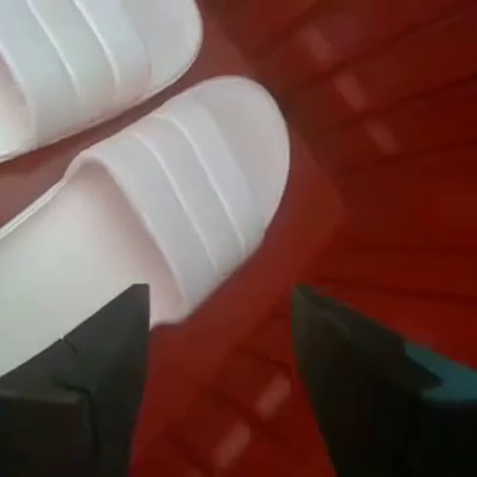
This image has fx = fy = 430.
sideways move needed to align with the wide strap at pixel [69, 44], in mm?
65 mm to the left
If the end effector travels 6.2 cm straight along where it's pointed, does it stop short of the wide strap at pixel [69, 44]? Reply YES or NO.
YES
